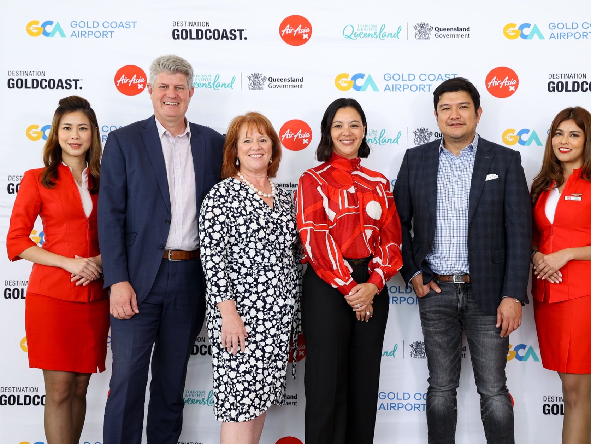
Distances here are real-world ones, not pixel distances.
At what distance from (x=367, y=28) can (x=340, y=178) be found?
3.22 feet

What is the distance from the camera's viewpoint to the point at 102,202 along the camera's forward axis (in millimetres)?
2640

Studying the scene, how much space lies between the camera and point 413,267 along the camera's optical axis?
279 cm

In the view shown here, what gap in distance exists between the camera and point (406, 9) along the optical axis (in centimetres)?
312

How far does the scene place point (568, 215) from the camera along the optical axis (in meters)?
2.61

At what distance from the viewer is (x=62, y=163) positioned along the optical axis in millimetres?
2817

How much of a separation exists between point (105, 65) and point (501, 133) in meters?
2.08

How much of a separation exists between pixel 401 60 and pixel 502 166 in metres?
0.82

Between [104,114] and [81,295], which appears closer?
[81,295]

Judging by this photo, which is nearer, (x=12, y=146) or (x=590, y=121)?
(x=590, y=121)

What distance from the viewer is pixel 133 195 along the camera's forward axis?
2.66 metres

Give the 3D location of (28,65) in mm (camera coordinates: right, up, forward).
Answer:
(-1368, 802, 3292)

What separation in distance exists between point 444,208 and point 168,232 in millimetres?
1254

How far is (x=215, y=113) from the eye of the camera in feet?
10.5

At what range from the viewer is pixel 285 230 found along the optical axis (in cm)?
256

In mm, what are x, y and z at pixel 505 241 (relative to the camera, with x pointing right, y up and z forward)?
(968, -90, 2700)

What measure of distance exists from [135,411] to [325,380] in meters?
0.83

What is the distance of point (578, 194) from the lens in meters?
2.60

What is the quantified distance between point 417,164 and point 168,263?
48.5 inches

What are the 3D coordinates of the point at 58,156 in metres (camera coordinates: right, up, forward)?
(-1.04, 0.29, 2.80)
